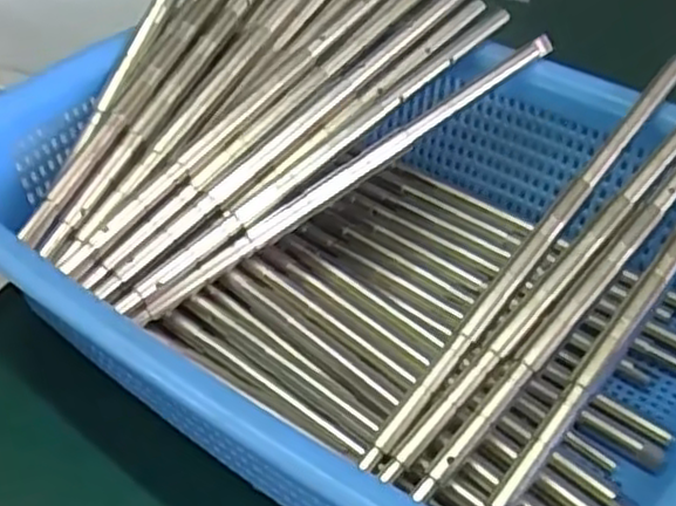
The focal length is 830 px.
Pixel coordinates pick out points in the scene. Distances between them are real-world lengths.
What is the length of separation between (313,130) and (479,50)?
0.081m

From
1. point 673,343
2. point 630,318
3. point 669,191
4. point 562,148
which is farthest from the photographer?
point 562,148

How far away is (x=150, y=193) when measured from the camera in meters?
0.319

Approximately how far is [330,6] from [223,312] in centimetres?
14.6

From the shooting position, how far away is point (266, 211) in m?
0.316

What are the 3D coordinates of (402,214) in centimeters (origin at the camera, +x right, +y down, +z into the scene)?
(2.9, -1.7, 37.2)

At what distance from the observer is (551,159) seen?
1.156 feet

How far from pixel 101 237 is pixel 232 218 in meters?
0.049

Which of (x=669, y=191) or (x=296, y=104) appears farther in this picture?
(x=296, y=104)

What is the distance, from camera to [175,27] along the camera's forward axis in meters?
0.351

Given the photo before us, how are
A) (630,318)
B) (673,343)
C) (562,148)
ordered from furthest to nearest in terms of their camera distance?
(562,148) → (673,343) → (630,318)

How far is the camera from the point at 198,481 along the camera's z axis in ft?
0.925

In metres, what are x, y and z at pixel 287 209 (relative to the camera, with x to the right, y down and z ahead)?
(-0.019, -0.017, 0.316)

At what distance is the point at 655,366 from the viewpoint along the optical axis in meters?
0.307

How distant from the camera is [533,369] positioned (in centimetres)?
25.6

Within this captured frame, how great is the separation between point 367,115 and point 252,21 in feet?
0.238

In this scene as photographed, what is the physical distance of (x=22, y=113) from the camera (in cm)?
33.1

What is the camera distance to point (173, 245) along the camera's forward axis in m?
0.314

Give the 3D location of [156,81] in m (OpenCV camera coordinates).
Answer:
(-0.074, -0.070, 0.338)

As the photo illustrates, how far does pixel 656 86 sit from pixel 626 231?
0.067 metres

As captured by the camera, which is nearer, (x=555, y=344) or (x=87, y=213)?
(x=555, y=344)

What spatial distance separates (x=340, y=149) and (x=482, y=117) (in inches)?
2.90

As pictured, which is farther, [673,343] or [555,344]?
[673,343]
